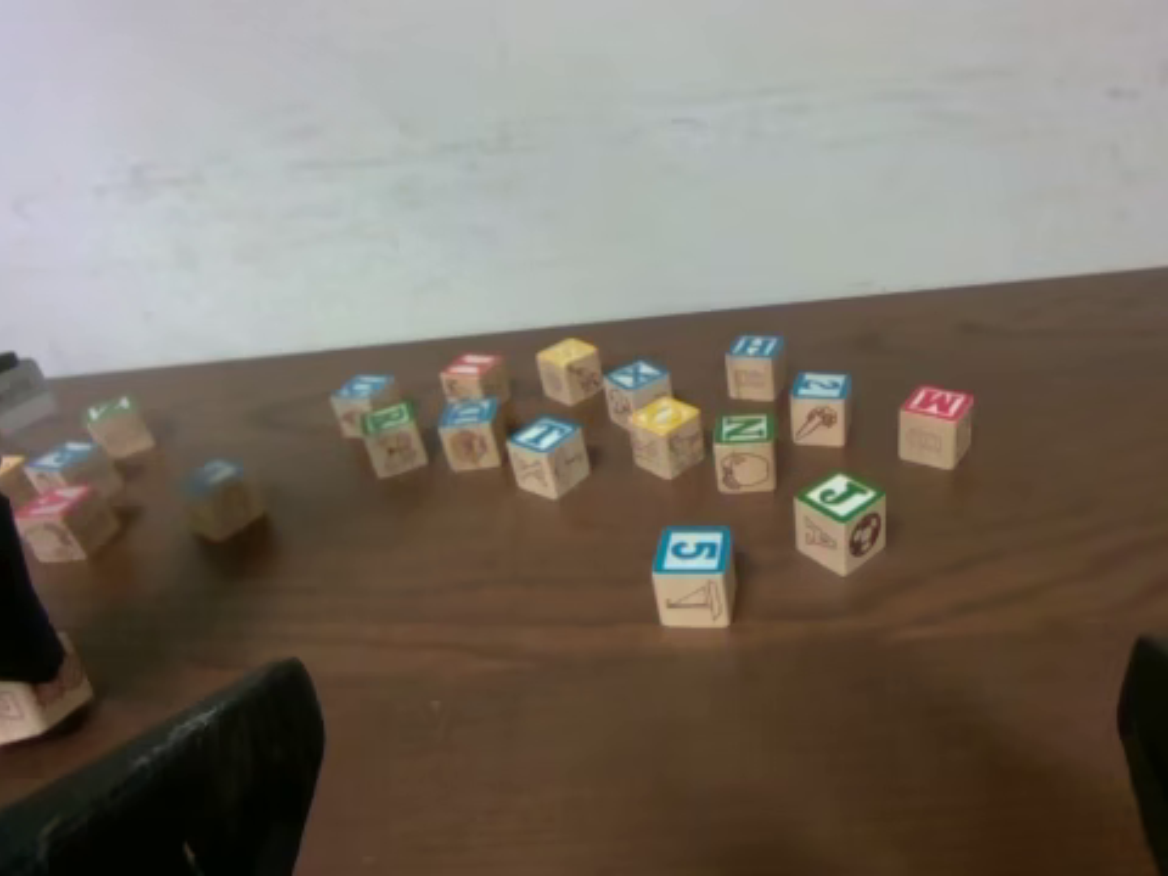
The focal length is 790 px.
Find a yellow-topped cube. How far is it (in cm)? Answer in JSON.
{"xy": [568, 363], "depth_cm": 49.7}
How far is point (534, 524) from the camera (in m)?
0.407
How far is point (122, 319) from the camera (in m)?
0.621
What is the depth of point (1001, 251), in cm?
59.6
